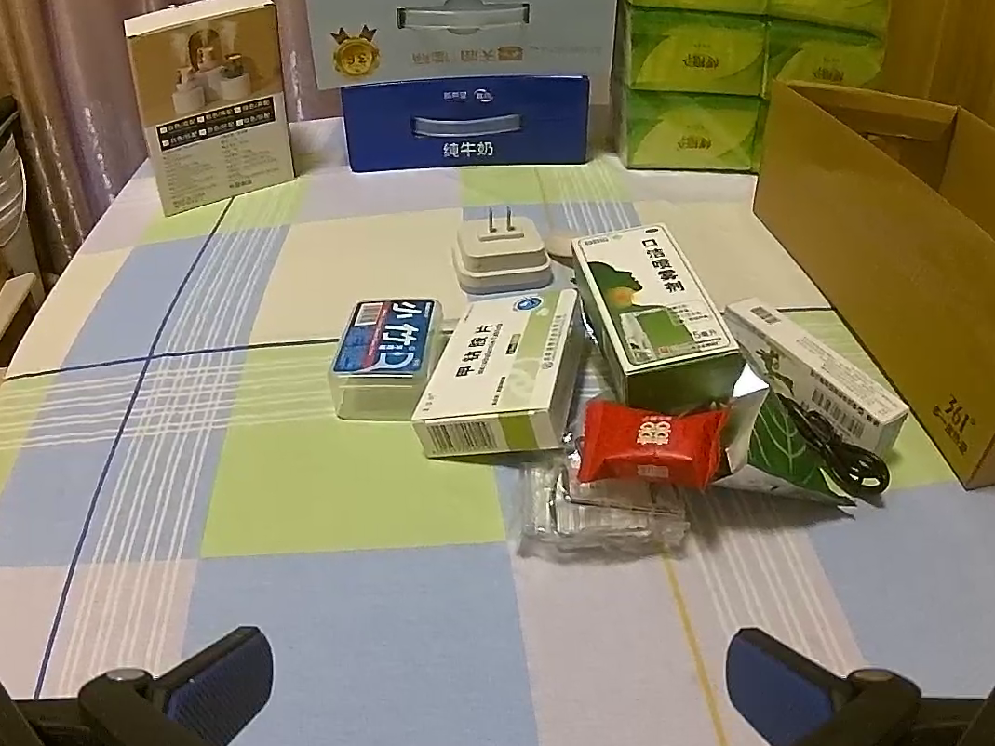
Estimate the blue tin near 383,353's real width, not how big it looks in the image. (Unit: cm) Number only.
5.6
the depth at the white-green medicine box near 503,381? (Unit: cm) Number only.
34.6
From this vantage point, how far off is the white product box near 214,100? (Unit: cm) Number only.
51.0
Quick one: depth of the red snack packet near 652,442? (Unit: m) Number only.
0.287
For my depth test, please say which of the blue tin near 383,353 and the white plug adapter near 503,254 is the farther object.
white plug adapter
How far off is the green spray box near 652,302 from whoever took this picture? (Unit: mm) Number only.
327
